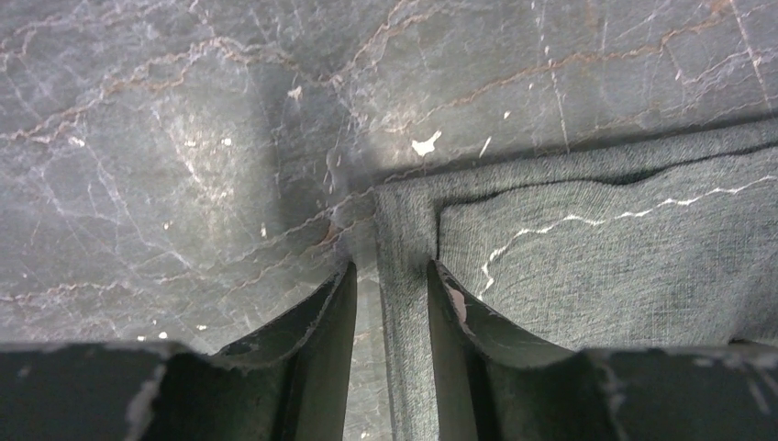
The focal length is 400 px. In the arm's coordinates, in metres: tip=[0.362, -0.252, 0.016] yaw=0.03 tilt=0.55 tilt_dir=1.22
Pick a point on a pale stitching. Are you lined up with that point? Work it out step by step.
Pale stitching: at (684, 202)
Spot straight below the gripper: (390, 271)
Gap right in the picture: about 0.125 m
Gap up in the picture: about 0.018 m
Picture right, in the arm's axes = (cos(yaw), sin(yaw)) = (cos(0.03), sin(0.03)) = (1.000, 0.030)
Picture up, in the arm's axes = (-sin(yaw), cos(yaw)) = (-0.030, 1.000)
Move = gap right * picture right + gap up * picture up = 0.125 * (1.000, 0.030) + 0.018 * (-0.030, 1.000) = (0.124, 0.022) m
Target = tip + move = (0.362, -0.252) + (0.124, 0.022) = (0.486, -0.230) m
Distance to move = sqrt(0.124^2 + 0.022^2) = 0.126 m
Lined up (within 0.02 m)? 0.126 >= 0.02, so no
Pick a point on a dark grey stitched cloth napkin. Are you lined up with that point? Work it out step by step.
Dark grey stitched cloth napkin: at (608, 243)
Spot straight below the gripper: (390, 271)
Gap right in the picture: about 0.092 m
Gap up in the picture: about 0.003 m
Picture right, in the arm's axes = (cos(yaw), sin(yaw)) = (cos(0.03), sin(0.03)) = (1.000, 0.030)
Picture up, in the arm's axes = (-sin(yaw), cos(yaw)) = (-0.030, 1.000)
Move = gap right * picture right + gap up * picture up = 0.092 * (1.000, 0.030) + 0.003 * (-0.030, 1.000) = (0.092, 0.006) m
Target = tip + move = (0.362, -0.252) + (0.092, 0.006) = (0.454, -0.246) m
Distance to move = sqrt(0.092^2 + 0.006^2) = 0.092 m
Lined up (within 0.02 m)? 0.092 >= 0.02, so no
